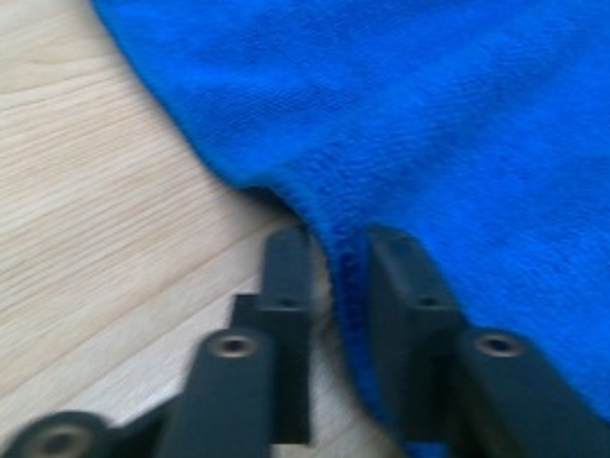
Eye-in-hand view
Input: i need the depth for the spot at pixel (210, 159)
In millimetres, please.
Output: ~141 millimeters
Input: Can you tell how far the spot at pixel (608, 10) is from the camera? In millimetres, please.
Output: ~179 millimeters
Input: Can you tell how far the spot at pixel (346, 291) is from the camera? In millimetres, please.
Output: ~104 millimeters
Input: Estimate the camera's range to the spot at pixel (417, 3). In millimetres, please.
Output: ~178 millimeters
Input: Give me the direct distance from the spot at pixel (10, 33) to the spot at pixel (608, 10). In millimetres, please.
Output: ~212 millimeters
